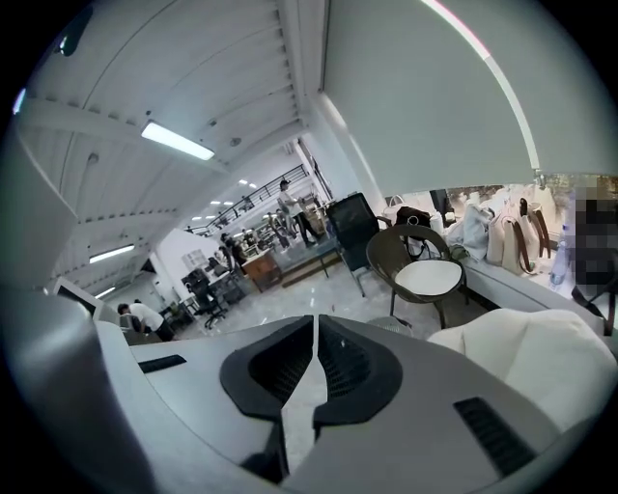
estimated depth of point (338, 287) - 1.85 metres
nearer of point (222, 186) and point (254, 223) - point (222, 186)
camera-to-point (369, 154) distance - 1.54 metres
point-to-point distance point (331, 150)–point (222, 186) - 2.36 metres
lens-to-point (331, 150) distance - 2.11 metres
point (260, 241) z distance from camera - 3.85 metres
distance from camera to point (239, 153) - 2.53 metres
